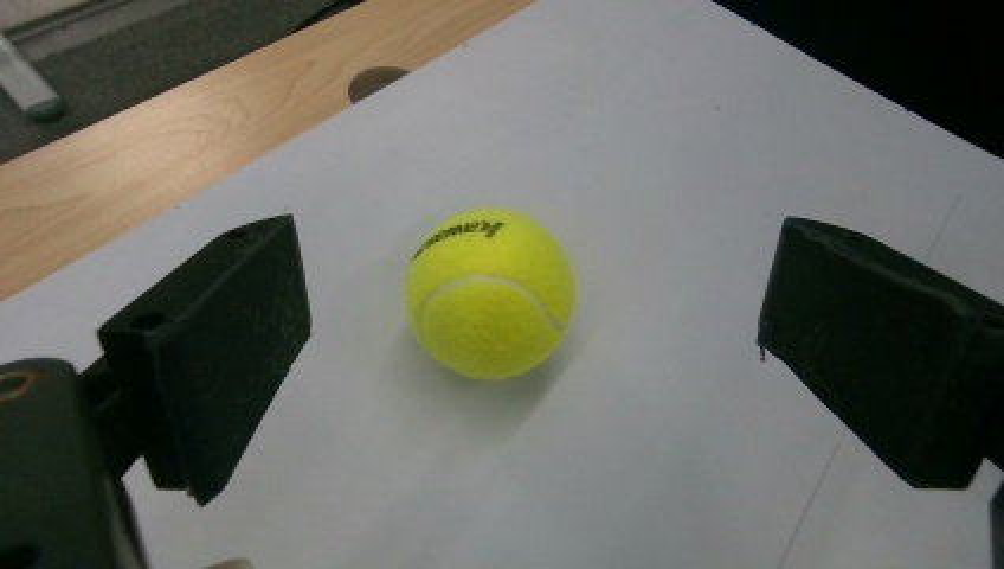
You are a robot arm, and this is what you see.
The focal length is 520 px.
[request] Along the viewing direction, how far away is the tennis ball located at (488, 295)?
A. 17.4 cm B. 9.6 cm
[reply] A.
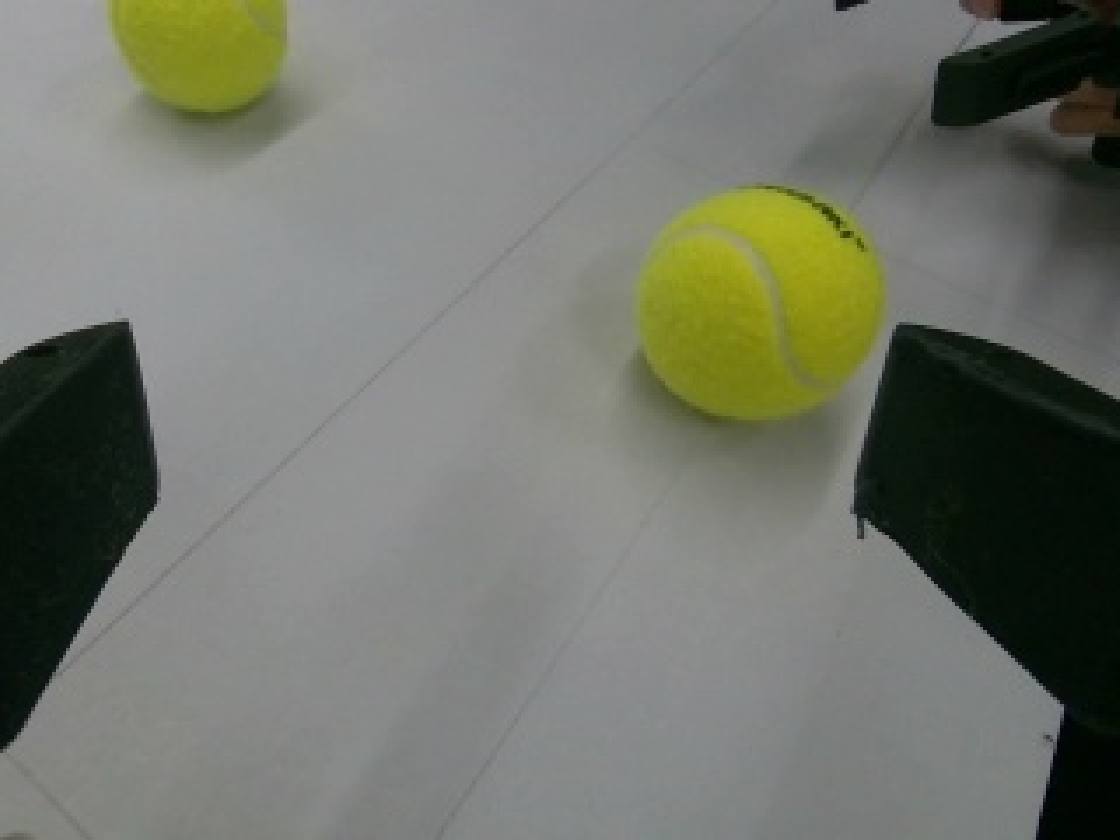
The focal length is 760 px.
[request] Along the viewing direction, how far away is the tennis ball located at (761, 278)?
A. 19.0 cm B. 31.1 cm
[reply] A.
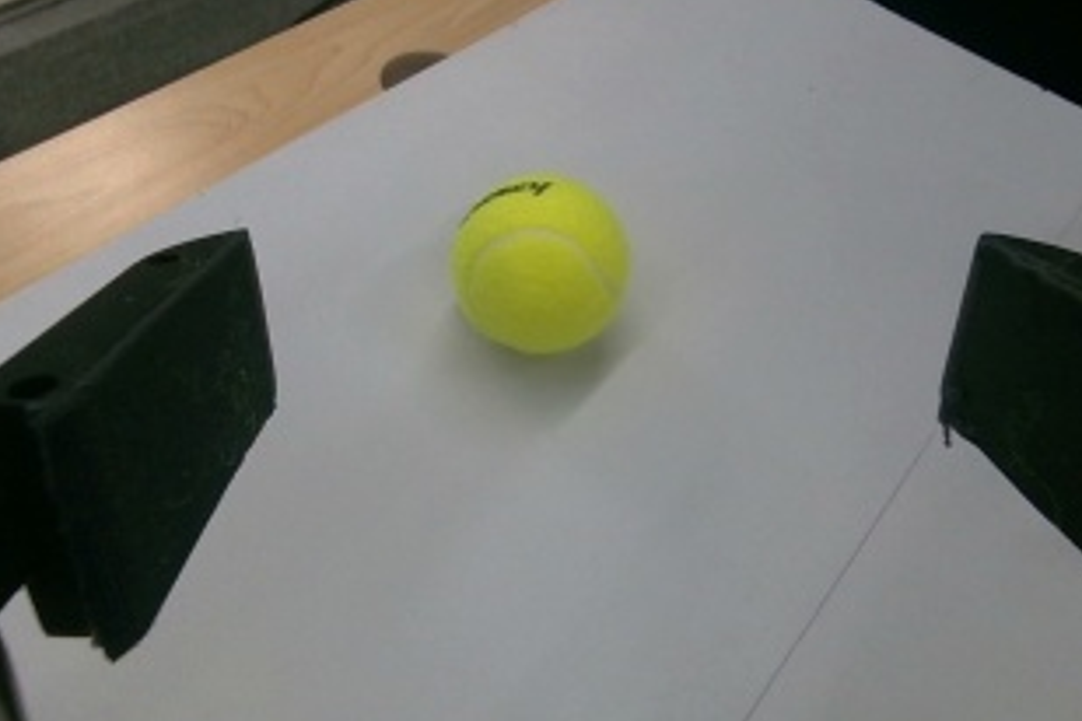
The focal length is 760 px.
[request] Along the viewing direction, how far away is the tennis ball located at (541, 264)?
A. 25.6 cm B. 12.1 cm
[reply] A.
